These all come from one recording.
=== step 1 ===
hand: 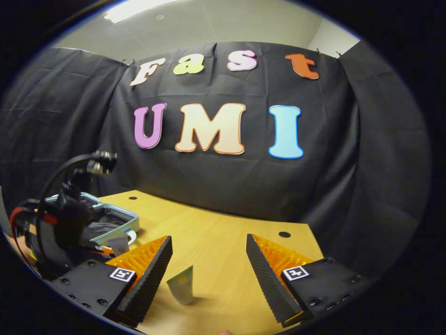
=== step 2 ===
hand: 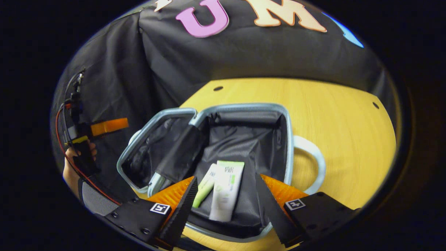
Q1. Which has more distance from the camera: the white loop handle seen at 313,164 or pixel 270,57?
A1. pixel 270,57

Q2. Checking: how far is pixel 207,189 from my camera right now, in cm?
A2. 20.5

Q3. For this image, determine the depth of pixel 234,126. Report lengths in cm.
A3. 34.5

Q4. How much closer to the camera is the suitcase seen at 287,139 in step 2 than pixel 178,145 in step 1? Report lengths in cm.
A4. 59.7

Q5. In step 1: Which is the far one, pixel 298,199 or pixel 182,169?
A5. pixel 182,169

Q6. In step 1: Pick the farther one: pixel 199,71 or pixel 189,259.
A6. pixel 199,71

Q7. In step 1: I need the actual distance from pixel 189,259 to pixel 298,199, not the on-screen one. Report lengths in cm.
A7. 58.7

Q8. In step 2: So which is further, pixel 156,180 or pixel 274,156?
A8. pixel 274,156

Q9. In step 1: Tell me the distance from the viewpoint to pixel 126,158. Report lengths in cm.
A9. 86.9

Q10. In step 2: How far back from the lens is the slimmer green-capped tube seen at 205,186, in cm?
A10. 20.9

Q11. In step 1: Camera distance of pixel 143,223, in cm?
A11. 52.5

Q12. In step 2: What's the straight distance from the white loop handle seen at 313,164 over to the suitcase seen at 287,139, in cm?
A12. 11.5

